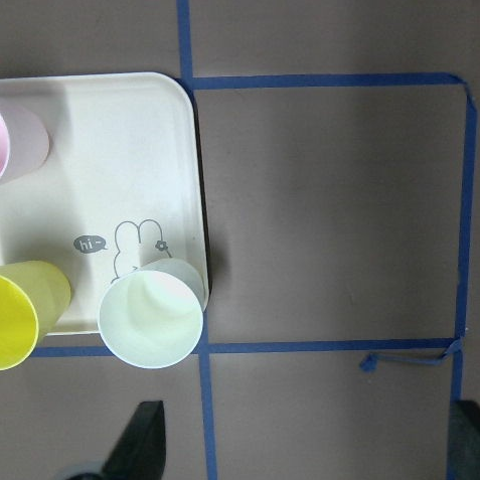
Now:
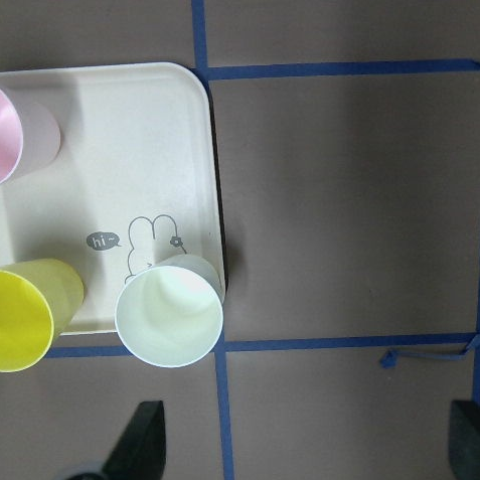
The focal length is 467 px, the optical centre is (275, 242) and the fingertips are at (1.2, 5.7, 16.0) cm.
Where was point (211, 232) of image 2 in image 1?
[195, 237]
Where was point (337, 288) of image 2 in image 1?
[319, 293]
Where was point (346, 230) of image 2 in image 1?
[328, 237]
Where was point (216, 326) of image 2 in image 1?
[197, 329]
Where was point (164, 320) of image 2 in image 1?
[147, 322]
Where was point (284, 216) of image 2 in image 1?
[267, 222]
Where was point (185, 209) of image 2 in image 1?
[170, 215]
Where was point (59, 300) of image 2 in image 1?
[45, 301]
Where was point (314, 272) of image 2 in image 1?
[296, 277]
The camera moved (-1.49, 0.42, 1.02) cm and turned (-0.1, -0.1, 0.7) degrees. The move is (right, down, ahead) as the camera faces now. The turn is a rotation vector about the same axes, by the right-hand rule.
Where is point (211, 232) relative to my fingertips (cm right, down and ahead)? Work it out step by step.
In image 1: (195, 237)
Lens distortion: small, but the parallax is too slight for a reliable depth
Estimated depth: about 40.3 cm
Right of the camera = (x - centre x) * depth / focal length = (211 - 275) * 40.3 / 467 = -5.5 cm
Down from the camera = (y - centre y) * depth / focal length = (232 - 242) * 40.3 / 467 = -0.9 cm
Offset = (right, down, depth) - fingertips = (-5.5, -0.9, 40.3) - (1.2, 5.7, 16.0) = (-6.7, -6.6, 24.3) cm
Between the fingers? no
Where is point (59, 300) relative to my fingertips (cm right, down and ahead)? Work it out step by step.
In image 1: (45, 301)
Lens distortion: small, but the parallax is too slight for a reliable depth
Estimated depth: about 35.0 cm
Right of the camera = (x - centre x) * depth / focal length = (59 - 275) * 35.0 / 467 = -16.2 cm
Down from the camera = (y - centre y) * depth / focal length = (300 - 242) * 35.0 / 467 = 4.3 cm
Offset = (right, down, depth) - fingertips = (-16.2, 4.3, 35.0) - (1.2, 5.7, 16.0) = (-17.4, -1.4, 19.0) cm
Between the fingers? no
